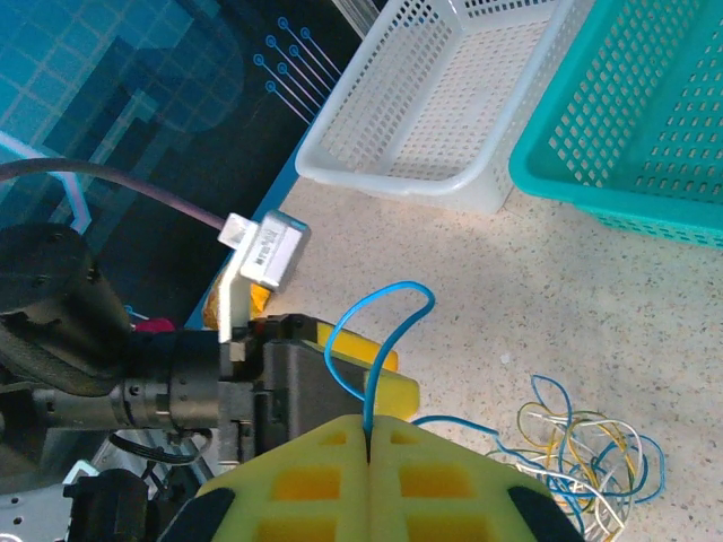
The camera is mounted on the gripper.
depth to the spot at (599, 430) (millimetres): 306
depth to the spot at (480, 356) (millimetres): 386
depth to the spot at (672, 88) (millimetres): 375
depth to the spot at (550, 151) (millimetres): 329
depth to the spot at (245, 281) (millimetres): 242
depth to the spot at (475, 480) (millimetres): 66
